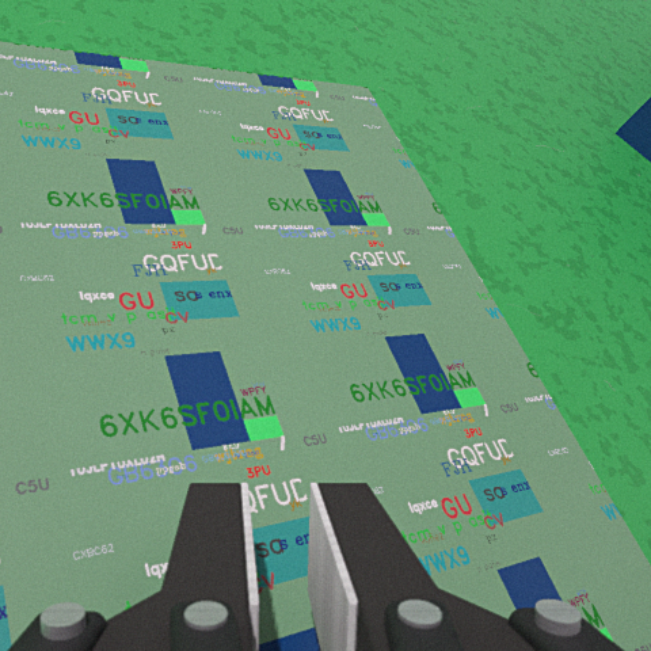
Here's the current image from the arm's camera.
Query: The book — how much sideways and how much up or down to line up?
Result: Left by 24 mm; up by 26 mm.
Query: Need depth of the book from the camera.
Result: 148 mm.
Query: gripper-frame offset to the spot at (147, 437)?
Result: Left by 24 mm; up by 12 mm; forward by 19 mm.
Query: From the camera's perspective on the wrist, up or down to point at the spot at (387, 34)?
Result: Up.
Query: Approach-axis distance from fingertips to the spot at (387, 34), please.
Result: 212 mm.
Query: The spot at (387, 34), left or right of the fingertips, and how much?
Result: Right by 65 mm.
